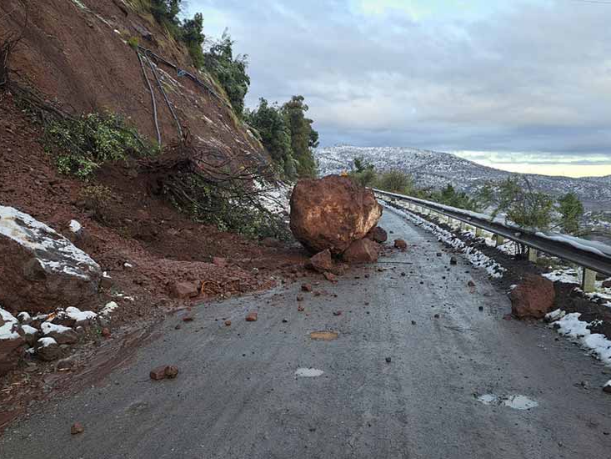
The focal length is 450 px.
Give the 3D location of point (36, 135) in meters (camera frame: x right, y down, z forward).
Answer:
(-4.98, -1.74, 8.19)

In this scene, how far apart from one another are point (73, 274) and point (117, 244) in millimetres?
2094

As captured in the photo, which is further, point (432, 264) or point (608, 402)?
point (432, 264)

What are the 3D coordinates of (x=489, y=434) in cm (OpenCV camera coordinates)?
(118, 132, 290)

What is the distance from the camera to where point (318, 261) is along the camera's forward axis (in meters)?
8.00

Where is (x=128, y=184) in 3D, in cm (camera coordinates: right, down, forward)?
(-356, -91, 893)

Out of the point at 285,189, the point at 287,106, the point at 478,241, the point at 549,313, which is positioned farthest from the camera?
the point at 287,106

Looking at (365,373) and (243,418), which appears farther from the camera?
(365,373)

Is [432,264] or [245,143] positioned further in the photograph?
[245,143]

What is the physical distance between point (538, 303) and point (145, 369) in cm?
447

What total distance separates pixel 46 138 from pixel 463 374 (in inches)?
319

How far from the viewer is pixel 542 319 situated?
536 cm

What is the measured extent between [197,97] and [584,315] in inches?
679

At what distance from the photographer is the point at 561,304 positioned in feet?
18.0

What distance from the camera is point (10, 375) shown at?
3670 millimetres

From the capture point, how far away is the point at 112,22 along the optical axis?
15.7 m

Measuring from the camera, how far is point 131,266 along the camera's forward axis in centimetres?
630

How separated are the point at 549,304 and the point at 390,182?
136 ft

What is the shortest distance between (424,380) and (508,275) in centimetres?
438

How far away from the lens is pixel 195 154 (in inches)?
378

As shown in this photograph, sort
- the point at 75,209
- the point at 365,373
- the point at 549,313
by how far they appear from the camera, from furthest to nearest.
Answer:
1. the point at 75,209
2. the point at 549,313
3. the point at 365,373

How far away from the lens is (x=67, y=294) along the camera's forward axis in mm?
4748

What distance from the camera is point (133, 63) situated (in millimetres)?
15038
